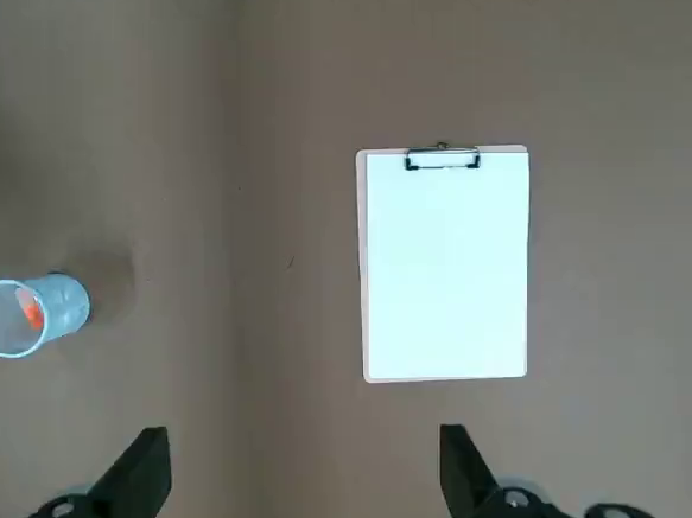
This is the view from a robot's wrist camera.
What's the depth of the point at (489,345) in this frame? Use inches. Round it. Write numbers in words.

twenty-four inches

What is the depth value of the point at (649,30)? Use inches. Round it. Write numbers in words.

twenty-three inches

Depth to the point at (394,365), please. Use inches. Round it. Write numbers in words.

twenty-four inches

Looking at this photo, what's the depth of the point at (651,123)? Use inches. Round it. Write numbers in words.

twenty-four inches

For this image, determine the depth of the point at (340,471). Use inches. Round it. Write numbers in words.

twenty-five inches

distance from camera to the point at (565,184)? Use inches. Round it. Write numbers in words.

twenty-four inches

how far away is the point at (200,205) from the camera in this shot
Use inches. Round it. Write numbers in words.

twenty-three inches

